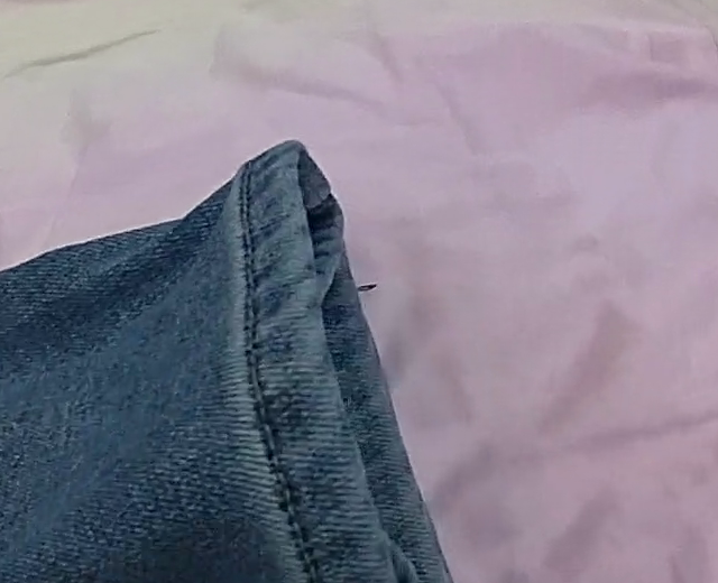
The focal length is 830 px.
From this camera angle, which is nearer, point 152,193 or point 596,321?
point 596,321

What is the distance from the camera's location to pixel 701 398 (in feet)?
0.660

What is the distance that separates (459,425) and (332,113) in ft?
0.448

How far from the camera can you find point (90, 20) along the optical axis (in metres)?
0.410

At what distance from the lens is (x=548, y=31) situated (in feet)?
1.004

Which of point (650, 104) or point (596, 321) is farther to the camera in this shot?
point (650, 104)

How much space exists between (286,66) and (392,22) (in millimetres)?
47

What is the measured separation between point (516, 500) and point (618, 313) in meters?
0.066

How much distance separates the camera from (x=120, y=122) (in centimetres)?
32.6

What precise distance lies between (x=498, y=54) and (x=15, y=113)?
211mm

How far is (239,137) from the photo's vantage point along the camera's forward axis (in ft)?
0.971

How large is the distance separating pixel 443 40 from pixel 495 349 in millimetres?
146

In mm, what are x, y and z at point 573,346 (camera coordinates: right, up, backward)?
(57, -14, -218)

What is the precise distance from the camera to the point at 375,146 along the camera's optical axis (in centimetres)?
27.8

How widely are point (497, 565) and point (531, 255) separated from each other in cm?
9.8

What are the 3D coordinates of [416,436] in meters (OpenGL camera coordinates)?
(0.014, -0.036, -0.202)

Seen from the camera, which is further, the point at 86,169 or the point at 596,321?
the point at 86,169

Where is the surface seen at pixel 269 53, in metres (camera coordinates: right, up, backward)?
(-0.037, 0.100, -0.335)

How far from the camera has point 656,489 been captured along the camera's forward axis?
18.5cm

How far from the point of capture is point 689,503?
0.596 feet

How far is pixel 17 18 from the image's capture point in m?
0.429
